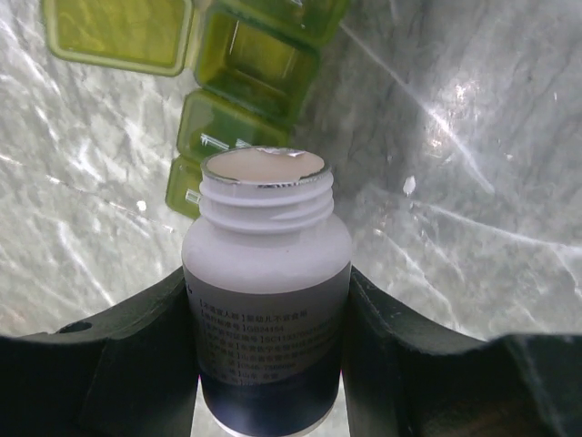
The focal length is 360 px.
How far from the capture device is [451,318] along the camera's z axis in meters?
0.19

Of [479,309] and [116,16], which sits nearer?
[116,16]

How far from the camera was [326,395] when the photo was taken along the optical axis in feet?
0.37

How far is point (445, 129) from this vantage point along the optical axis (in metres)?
0.14

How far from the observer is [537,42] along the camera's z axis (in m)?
0.11

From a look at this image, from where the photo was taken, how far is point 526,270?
16.3cm

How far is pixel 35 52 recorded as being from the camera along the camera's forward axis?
158mm

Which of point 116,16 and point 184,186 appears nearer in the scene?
point 116,16

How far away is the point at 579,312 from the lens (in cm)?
17.0

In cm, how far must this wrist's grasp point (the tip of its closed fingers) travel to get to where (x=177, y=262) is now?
9.6

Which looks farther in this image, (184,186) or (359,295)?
(184,186)

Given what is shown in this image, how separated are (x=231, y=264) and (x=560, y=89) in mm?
122

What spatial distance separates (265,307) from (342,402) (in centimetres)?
22.8

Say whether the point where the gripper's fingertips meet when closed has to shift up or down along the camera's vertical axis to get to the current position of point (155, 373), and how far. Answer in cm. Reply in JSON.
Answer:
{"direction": "down", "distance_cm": 1.8}

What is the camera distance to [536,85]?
0.390 ft

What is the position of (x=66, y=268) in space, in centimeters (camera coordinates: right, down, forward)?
(-16.2, 3.4, 25.6)

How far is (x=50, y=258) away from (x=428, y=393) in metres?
0.28

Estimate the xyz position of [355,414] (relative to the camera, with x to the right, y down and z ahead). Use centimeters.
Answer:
(1.9, 5.6, 10.2)

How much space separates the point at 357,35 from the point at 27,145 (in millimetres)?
183

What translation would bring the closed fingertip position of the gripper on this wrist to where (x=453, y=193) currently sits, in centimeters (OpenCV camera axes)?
(7.5, -2.9, 0.0)

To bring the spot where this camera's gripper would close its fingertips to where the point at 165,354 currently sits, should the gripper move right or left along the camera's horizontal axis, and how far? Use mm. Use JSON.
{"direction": "left", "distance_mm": 25}

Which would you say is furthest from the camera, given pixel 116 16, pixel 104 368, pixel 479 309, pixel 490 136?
pixel 479 309

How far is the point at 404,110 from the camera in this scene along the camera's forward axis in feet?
0.44

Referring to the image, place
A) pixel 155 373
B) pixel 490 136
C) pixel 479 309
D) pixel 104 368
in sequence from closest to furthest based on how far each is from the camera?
pixel 104 368 < pixel 155 373 < pixel 490 136 < pixel 479 309

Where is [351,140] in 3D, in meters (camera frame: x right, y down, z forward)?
(0.025, -0.033, 0.147)

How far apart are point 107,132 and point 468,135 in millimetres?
163

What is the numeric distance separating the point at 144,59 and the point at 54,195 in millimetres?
139
